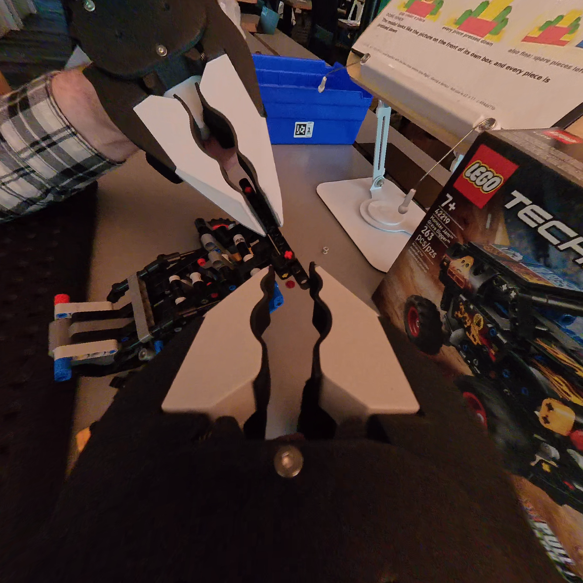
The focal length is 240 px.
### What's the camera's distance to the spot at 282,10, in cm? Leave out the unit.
354.2

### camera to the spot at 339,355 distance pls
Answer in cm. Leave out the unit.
7.8

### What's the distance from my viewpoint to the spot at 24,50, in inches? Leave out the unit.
105.6

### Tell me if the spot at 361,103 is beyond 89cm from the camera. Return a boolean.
false

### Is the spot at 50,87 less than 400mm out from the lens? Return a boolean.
true

